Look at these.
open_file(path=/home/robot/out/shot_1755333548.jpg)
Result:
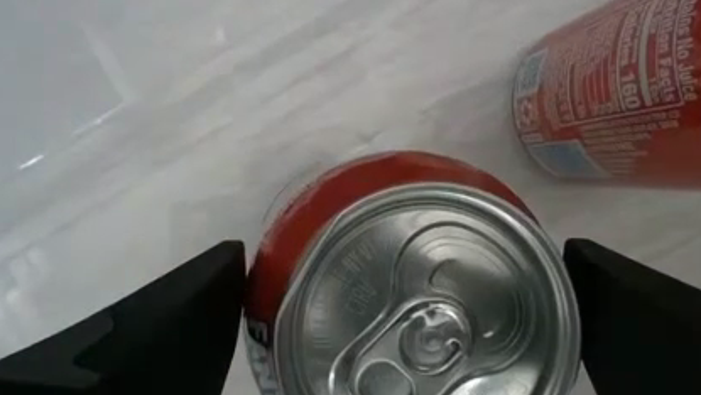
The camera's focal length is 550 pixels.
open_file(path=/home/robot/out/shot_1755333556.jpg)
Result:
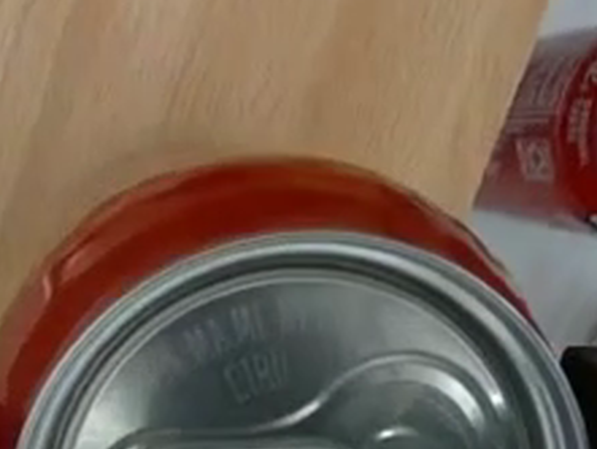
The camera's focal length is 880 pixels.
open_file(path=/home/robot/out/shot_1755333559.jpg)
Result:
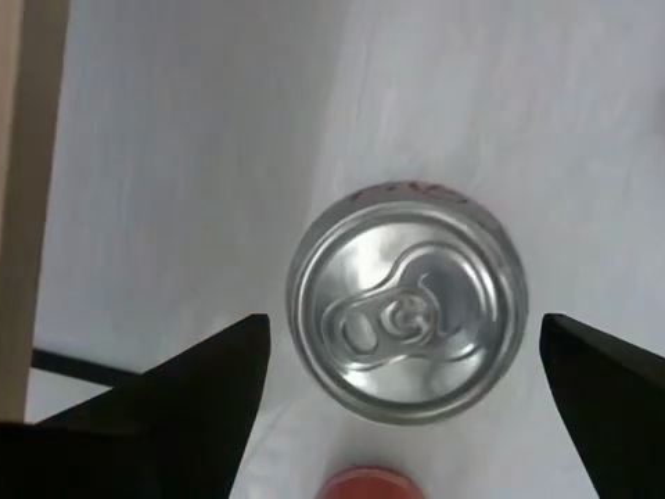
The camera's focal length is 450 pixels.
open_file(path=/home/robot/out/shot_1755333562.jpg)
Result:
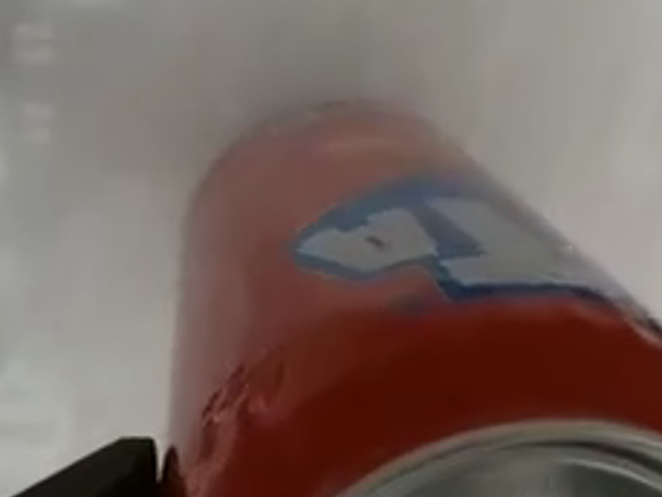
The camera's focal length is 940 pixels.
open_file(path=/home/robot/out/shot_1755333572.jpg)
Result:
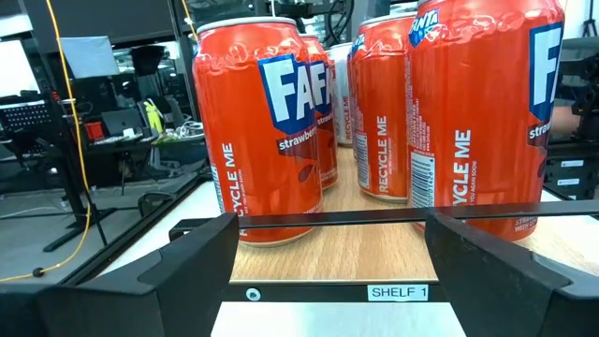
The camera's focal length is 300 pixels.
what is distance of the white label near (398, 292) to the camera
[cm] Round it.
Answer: 12
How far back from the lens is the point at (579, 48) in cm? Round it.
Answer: 107
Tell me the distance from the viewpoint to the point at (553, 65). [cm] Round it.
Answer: 13
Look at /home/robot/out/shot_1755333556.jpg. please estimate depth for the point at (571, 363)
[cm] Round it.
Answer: 11
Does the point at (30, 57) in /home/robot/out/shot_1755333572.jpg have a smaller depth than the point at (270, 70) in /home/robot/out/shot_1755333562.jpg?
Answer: No.
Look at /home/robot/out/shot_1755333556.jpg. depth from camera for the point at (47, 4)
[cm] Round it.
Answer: 18
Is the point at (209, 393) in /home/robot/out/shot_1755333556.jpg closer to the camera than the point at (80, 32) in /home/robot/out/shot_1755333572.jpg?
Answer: Yes.
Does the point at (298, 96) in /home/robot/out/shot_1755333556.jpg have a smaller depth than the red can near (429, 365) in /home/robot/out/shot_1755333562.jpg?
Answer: No.
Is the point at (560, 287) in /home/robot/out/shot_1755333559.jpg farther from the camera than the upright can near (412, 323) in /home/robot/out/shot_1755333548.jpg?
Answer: Yes.
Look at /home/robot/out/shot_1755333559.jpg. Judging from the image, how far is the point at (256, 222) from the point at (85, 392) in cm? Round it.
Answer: 14
